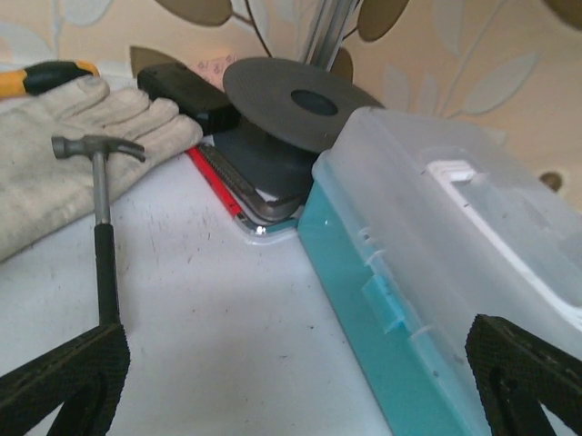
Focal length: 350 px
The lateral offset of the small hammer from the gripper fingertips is 15cm left.
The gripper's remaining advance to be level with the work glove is 15cm.
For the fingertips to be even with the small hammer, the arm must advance 19cm.
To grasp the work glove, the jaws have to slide left.
